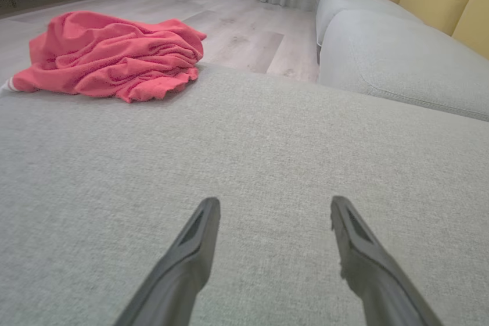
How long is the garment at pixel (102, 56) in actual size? About 19.0 cm.
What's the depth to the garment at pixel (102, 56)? About 28.2 cm.
